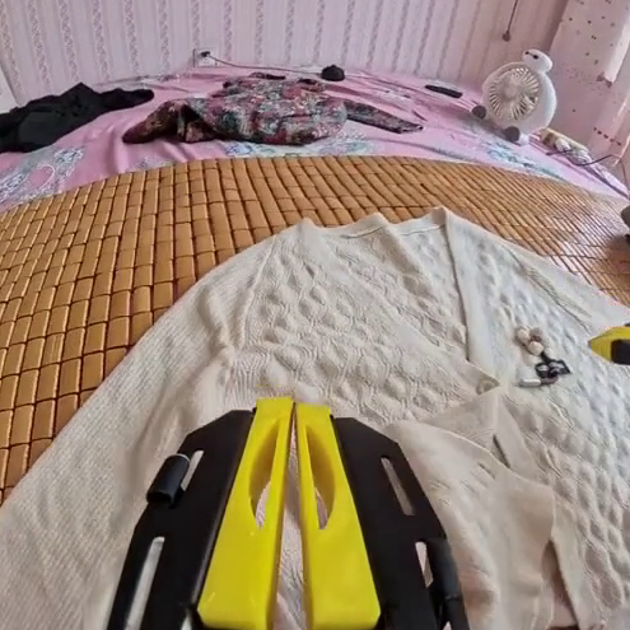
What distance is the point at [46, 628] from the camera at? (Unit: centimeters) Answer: roughly 11.8 cm
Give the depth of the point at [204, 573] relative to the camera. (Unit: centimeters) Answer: roughly 5.6 cm
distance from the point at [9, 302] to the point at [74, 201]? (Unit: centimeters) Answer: roughly 21.6 cm
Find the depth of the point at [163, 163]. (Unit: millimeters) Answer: roughly 538 mm
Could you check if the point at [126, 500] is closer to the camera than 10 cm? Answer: no
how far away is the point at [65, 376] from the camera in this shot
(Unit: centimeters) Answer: roughly 25.1 cm
